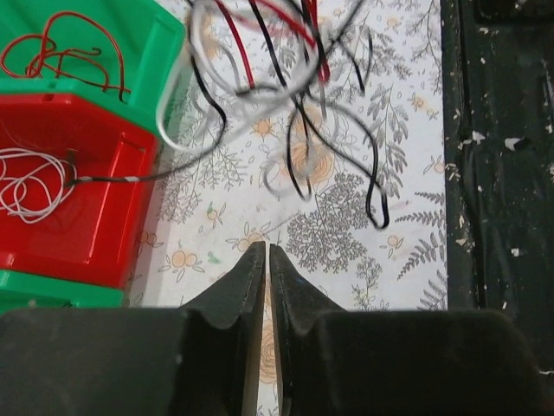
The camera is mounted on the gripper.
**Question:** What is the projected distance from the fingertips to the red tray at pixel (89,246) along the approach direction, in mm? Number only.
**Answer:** 43

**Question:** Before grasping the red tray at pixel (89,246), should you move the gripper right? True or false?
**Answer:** false

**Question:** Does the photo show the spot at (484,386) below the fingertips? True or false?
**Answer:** true

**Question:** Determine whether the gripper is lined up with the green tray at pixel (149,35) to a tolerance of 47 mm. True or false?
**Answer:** false

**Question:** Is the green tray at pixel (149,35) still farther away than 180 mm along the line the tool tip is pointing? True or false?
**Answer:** true

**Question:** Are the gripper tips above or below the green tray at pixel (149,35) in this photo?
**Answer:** below

